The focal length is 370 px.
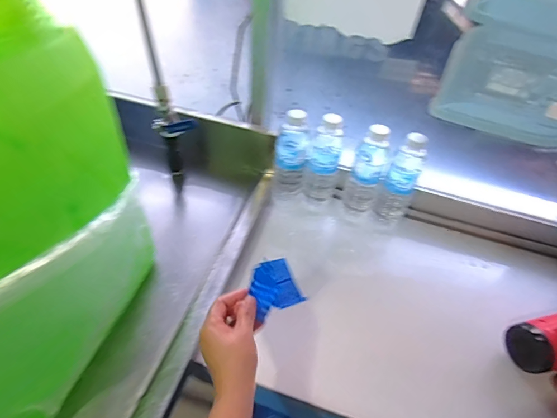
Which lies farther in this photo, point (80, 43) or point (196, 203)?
point (196, 203)

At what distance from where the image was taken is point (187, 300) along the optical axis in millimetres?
577

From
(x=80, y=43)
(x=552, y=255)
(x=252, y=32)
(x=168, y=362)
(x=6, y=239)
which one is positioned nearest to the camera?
(x=6, y=239)

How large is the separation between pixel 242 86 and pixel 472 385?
2.127 feet

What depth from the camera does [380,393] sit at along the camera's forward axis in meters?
0.56

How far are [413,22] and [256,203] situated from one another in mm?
407

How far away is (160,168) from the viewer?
0.79 metres

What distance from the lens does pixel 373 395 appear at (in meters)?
0.55

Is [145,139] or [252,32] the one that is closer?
[252,32]

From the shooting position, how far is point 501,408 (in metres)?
0.55

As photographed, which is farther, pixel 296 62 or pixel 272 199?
pixel 272 199

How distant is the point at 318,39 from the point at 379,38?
100mm

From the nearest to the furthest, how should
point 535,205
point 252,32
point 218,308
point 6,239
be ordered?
point 6,239 < point 218,308 < point 252,32 < point 535,205

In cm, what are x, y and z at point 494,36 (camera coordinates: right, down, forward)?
(30.4, -24.3, 53.2)

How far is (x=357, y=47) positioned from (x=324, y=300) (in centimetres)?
42.2

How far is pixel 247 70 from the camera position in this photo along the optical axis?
0.70 meters

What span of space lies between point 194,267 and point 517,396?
0.54 meters

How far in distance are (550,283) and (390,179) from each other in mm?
367

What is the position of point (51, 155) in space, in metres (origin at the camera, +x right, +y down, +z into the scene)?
(-0.212, -0.050, 0.346)

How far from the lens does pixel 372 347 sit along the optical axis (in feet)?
1.99

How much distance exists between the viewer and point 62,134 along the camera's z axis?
356 millimetres

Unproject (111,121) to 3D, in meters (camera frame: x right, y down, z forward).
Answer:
(-0.191, -0.100, 0.425)

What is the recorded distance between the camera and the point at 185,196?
77.7 cm
